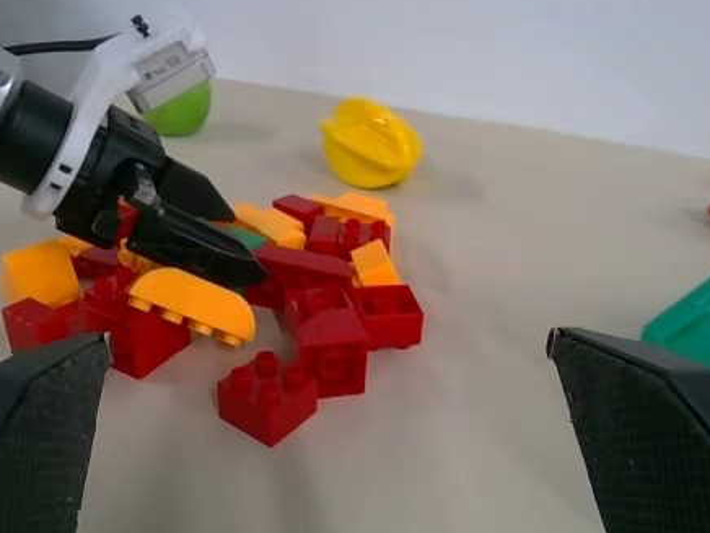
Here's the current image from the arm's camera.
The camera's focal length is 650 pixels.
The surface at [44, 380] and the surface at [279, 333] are 26.8 centimetres apart.
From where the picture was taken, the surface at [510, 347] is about 34.0 centimetres away.
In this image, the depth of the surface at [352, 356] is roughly 29.0 centimetres.
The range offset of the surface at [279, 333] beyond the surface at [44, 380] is 26.7 centimetres.
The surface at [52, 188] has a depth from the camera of 28.0 centimetres.
